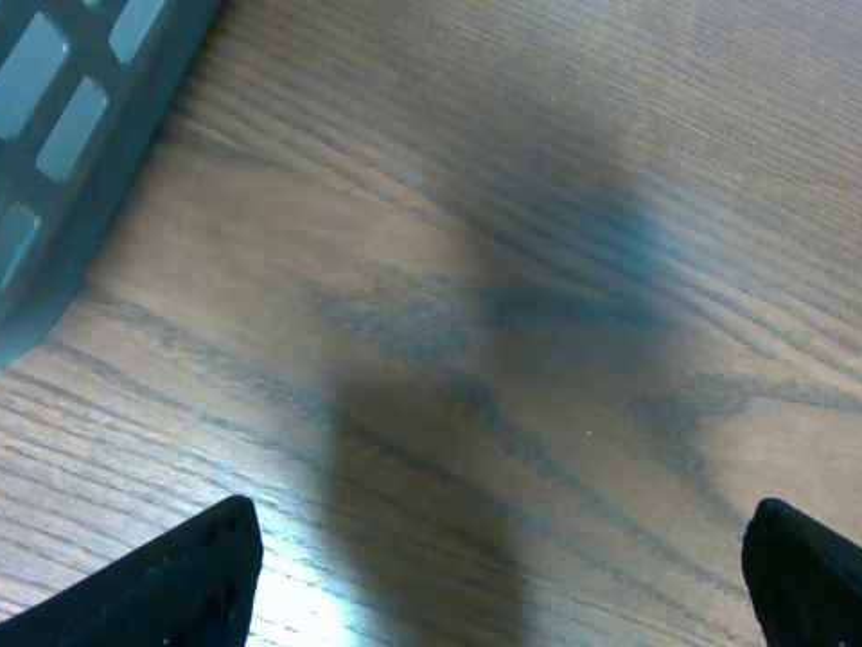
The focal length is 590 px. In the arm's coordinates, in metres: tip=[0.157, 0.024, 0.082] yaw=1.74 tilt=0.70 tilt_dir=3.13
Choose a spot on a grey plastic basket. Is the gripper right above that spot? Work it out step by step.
Grey plastic basket: at (49, 72)
Going straight down, the gripper lands at: (450, 497)
Offset right in the picture: about -0.098 m
Offset up in the picture: about 0.096 m
Picture right, in the arm's axes = (cos(yaw), sin(yaw)) = (cos(1.74), sin(1.74)) = (-0.168, 0.986)
Picture up, in the arm's axes = (-sin(yaw), cos(yaw)) = (-0.986, -0.168)
Move = offset right * picture right + offset up * picture up = -0.098 * (-0.168, 0.986) + 0.096 * (-0.986, -0.168) = (-0.078, -0.113) m
Target = tip + move = (0.157, 0.024) + (-0.078, -0.113) = (0.079, -0.089) m
Distance to move = sqrt((-0.078)^2 + (-0.113)^2) = 0.137 m
Lined up (within 0.02 m)? 0.137 >= 0.02, so no
